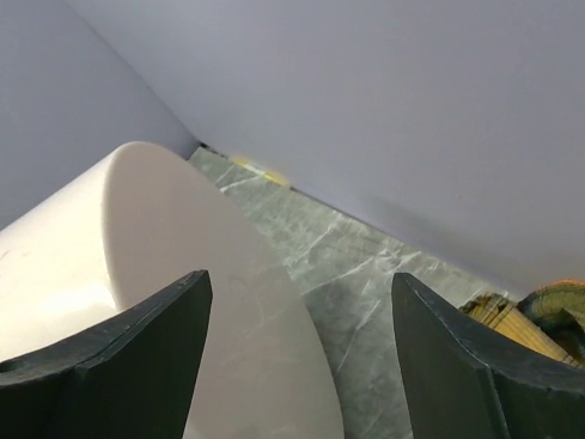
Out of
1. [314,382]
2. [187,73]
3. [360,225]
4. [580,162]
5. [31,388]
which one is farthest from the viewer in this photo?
[187,73]

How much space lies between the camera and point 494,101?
0.201m

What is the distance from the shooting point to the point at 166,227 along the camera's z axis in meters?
0.252

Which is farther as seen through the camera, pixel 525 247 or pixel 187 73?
pixel 187 73

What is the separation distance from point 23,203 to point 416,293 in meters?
0.701

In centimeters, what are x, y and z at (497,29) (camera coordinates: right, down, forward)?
(7.5, -6.9, 16.8)

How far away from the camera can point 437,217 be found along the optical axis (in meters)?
0.348

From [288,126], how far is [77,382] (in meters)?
0.368

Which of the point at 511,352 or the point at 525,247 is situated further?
the point at 525,247

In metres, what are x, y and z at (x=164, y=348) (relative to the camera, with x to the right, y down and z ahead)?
(-0.029, 0.029, 0.108)

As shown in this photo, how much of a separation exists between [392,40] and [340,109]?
0.104 meters

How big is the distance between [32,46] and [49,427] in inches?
27.41

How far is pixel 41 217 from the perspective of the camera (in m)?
0.252

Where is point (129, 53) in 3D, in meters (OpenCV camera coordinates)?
(-0.217, -0.222, 0.639)

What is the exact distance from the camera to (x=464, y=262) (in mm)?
372

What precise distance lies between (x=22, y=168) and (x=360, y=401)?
56.8 centimetres

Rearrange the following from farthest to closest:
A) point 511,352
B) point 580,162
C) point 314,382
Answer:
point 314,382 > point 580,162 > point 511,352

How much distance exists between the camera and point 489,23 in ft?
0.549

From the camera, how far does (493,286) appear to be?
1.169ft

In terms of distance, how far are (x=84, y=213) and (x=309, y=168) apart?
28.5 cm

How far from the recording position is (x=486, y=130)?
8.80 inches

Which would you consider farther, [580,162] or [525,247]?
[525,247]

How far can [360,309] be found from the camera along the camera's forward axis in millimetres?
413
